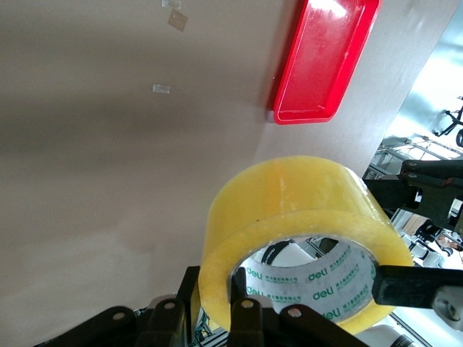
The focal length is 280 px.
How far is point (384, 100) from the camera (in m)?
1.06
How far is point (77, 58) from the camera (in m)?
0.39
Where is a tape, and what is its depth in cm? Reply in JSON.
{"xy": [282, 199], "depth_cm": 12.1}
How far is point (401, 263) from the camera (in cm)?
13.4
